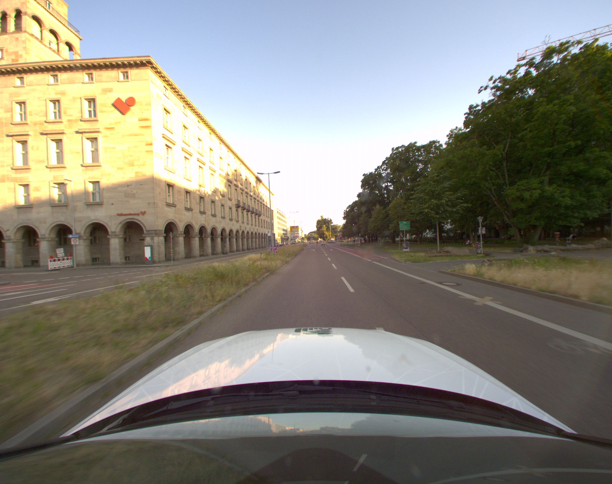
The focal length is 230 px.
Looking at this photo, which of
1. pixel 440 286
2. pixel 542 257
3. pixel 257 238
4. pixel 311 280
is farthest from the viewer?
pixel 257 238

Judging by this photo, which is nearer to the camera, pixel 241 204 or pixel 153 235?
pixel 153 235

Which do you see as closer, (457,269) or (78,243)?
(457,269)

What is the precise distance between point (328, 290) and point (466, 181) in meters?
18.4

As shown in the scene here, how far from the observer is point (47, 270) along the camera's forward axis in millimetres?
22329

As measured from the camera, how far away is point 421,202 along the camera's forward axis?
20456 mm

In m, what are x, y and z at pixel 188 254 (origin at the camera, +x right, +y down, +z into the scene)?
(-18.59, 2.14, 35.03)

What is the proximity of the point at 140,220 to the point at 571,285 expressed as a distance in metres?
29.5

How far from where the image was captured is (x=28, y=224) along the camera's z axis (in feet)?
76.1

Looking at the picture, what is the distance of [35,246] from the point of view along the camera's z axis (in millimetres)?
27164

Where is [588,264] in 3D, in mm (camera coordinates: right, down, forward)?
(11387, 945, 9371)

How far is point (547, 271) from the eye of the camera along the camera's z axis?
294 inches

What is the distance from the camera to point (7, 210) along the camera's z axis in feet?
76.3

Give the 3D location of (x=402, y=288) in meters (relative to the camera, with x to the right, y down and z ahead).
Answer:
(2.96, 1.53, 7.38)

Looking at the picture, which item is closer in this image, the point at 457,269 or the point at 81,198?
the point at 457,269

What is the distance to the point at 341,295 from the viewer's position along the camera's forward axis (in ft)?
21.6

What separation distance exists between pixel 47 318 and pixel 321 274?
8677mm

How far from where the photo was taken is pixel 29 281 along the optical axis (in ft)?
44.2

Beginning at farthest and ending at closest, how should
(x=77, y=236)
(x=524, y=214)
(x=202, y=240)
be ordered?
(x=202, y=240) > (x=77, y=236) > (x=524, y=214)

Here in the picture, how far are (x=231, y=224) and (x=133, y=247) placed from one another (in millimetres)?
18648

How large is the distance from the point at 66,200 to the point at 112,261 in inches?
295

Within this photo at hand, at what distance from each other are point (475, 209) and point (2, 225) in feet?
167

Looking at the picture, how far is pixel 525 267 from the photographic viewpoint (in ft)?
30.1
